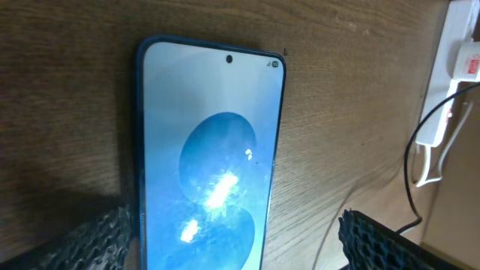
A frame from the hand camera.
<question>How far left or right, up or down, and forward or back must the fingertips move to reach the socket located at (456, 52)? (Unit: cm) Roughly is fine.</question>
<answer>29 right; 3 up; 28 forward</answer>
